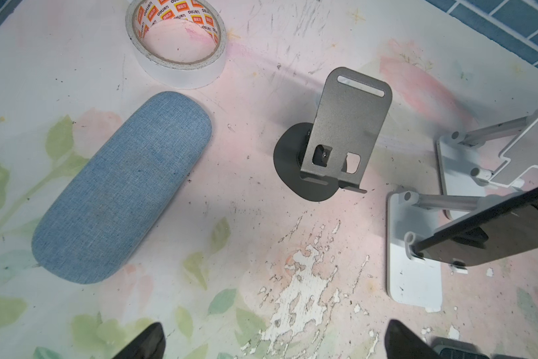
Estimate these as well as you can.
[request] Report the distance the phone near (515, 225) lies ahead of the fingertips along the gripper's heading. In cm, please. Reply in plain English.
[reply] Along where the gripper points, the separation between its tips and the phone near (515, 225) is 6.9cm.
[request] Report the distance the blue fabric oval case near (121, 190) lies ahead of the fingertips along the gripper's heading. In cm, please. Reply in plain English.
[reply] Along where the gripper points, the separation between its tips and the blue fabric oval case near (121, 190) is 9.3cm.
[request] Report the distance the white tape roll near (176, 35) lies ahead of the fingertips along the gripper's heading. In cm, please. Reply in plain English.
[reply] Along where the gripper points, the separation between its tips and the white tape roll near (176, 35) is 23.4cm.
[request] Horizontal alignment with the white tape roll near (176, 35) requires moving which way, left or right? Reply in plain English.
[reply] Compared with the jaws, the white tape roll near (176, 35) is off to the left.
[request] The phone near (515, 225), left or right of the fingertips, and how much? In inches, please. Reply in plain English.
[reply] For the fingers to line up with the phone near (515, 225), the hand should shift 6.7in right.
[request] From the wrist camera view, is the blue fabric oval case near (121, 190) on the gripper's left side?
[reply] yes
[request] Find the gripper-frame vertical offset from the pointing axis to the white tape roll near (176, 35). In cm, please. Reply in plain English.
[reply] The up/down move of the end effector in its own frame that lines it up with the white tape roll near (176, 35) is 13.0cm up.
